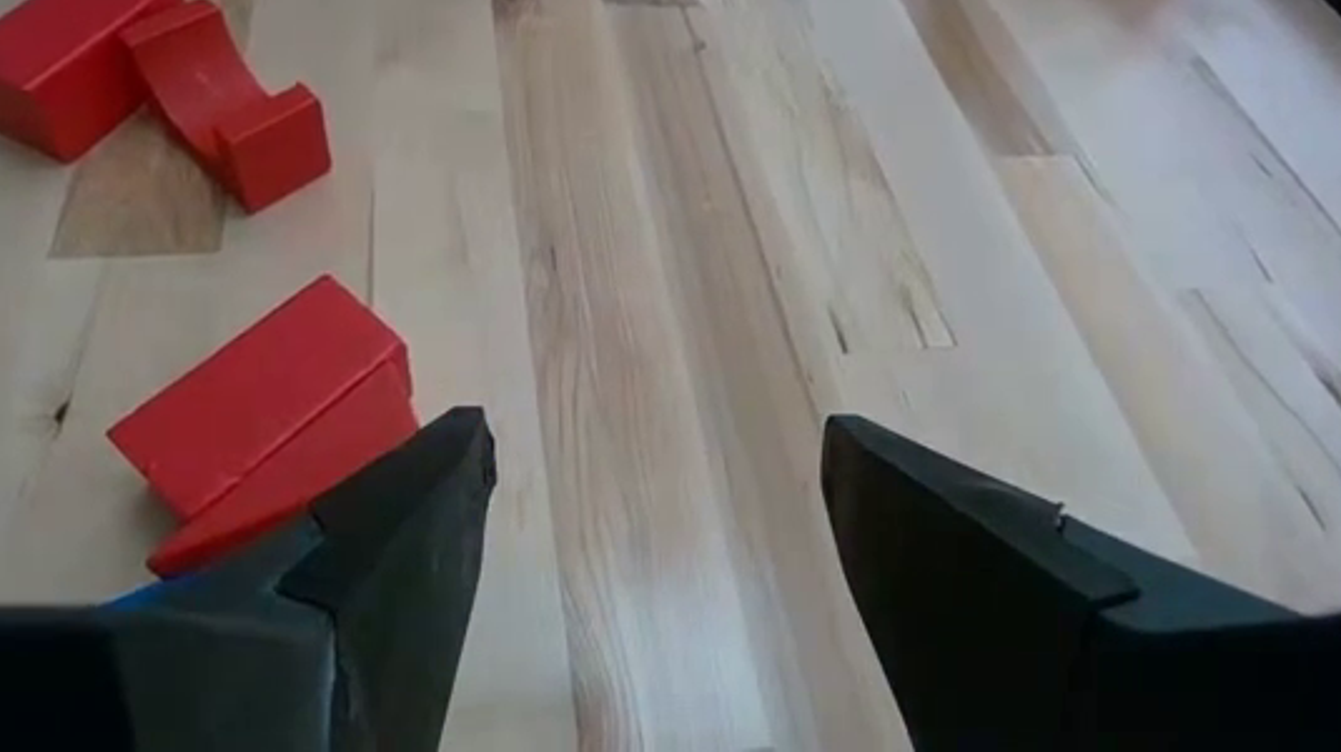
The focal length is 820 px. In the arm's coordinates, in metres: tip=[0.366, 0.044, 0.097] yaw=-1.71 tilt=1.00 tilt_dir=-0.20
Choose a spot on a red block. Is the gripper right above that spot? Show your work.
Red block: at (264, 414)
Spot straight below the gripper: (592, 644)
Error right in the image: about -0.076 m
Error up in the image: about 0.038 m
Image right, in the arm's axes = (cos(yaw), sin(yaw)) = (cos(-1.71), sin(-1.71)) = (-0.139, -0.990)
Image up, in the arm's axes = (-sin(yaw), cos(yaw)) = (0.990, -0.139)
Move = error right * image right + error up * image up = -0.076 * (-0.139, -0.990) + 0.038 * (0.990, -0.139) = (0.048, 0.070) m
Target = tip + move = (0.366, 0.044) + (0.048, 0.070) = (0.414, 0.114) m
Distance to move = sqrt(0.048^2 + 0.070^2) = 0.085 m
Lined up (within 0.02 m)? 0.085 >= 0.02, so no
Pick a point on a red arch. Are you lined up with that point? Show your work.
Red arch: at (229, 88)
Spot straight below the gripper: (592, 644)
Error right in the image: about -0.114 m
Error up in the image: about 0.153 m
Image right, in the arm's axes = (cos(yaw), sin(yaw)) = (cos(-1.71), sin(-1.71)) = (-0.139, -0.990)
Image up, in the arm's axes = (-sin(yaw), cos(yaw)) = (0.990, -0.139)
Move = error right * image right + error up * image up = -0.114 * (-0.139, -0.990) + 0.153 * (0.990, -0.139) = (0.167, 0.092) m
Target = tip + move = (0.366, 0.044) + (0.167, 0.092) = (0.533, 0.136) m
Distance to move = sqrt(0.167^2 + 0.092^2) = 0.191 m
Lined up (within 0.02 m)? 0.191 >= 0.02, so no
